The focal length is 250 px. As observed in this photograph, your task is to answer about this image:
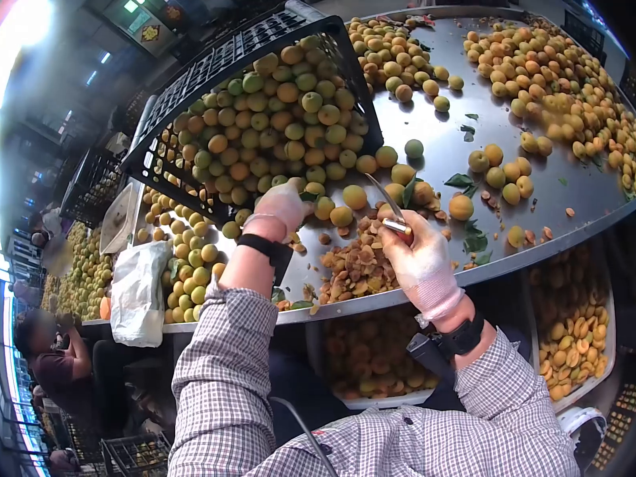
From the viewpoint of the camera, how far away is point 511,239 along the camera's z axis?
361 millimetres

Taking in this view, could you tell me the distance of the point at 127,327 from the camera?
0.483 m

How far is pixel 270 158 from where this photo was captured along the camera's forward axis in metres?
0.545

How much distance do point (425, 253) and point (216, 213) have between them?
520 mm

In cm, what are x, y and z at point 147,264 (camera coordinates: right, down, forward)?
(-48.4, 7.1, 57.2)

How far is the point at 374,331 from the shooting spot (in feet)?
1.812

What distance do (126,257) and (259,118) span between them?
22.34 inches

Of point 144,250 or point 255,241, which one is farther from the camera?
point 144,250

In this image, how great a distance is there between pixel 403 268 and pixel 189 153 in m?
0.563

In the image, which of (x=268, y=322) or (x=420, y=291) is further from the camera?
(x=268, y=322)

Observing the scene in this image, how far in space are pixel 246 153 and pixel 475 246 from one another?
1.771ft

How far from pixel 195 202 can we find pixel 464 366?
2.056 ft

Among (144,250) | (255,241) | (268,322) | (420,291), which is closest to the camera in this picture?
(420,291)

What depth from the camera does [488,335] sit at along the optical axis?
0.744 ft

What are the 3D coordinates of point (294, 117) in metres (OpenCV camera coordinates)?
(-0.050, -0.276, 0.510)

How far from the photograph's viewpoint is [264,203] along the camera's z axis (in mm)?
383

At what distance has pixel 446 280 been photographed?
24.2 cm

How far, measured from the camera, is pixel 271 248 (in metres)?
0.338

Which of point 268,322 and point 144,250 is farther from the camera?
point 144,250

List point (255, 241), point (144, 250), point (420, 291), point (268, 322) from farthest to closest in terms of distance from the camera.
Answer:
point (144, 250), point (255, 241), point (268, 322), point (420, 291)

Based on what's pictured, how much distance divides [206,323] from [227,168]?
398 mm

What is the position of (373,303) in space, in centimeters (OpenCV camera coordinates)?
(9.1, 10.5, 38.4)

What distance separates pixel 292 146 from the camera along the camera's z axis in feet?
1.643
